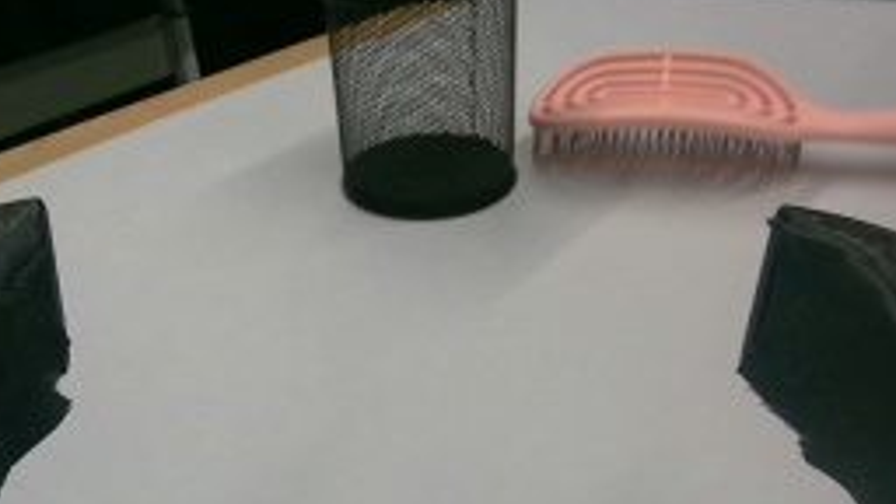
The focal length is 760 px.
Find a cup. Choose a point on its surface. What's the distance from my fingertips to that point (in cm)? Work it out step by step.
Where the fingertips would meet: at (417, 279), depth ≈ 11.2 cm
Cup: at (421, 85), depth ≈ 30.3 cm
Ahead = object depth − fingertip depth = 30.3 − 11.2 = 19.1 cm
Right of the fingertips ≈ 1.9 cm
Down from the fingertips ≈ -7.4 cm
Distance = √(ahead² + right² + down²) = √(19.1² + 1.9² + (-7.4)²) = 20.6 cm
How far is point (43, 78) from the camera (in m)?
1.761
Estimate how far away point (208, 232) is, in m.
0.347
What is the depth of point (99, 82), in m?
1.860
